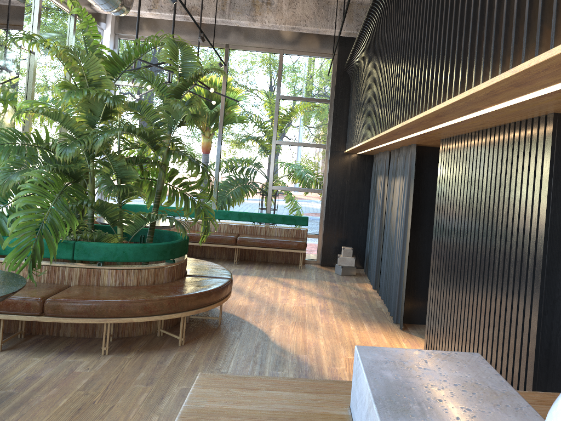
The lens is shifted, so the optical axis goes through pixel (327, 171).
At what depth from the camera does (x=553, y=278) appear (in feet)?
8.22

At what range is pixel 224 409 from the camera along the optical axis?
3.73ft

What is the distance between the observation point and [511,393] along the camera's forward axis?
38.9 inches

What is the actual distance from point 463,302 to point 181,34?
7.01m

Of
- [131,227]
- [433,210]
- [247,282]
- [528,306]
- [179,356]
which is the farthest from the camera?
[247,282]

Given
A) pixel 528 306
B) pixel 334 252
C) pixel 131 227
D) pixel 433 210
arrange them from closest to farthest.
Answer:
1. pixel 528 306
2. pixel 131 227
3. pixel 433 210
4. pixel 334 252

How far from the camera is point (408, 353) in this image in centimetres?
118

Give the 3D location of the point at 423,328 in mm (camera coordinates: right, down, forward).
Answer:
(1074, 1740, 5411)

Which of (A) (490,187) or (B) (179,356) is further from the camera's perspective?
(B) (179,356)

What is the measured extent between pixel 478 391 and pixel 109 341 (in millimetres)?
4112

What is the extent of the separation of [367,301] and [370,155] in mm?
2991

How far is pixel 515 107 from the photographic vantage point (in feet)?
8.04

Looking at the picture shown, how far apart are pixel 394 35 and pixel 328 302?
3.39m

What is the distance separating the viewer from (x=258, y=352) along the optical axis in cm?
429

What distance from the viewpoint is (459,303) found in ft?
12.1

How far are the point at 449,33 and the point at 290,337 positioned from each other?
3302mm

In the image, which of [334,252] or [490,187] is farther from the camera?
[334,252]

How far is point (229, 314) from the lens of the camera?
533cm

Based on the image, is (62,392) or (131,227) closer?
(62,392)

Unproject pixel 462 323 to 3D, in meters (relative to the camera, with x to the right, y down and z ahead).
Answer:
(1.00, 1.12, 3.58)

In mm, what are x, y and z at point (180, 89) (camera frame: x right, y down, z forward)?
(-1536, -859, 5100)

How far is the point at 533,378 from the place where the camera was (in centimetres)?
250

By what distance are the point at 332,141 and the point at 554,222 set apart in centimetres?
622
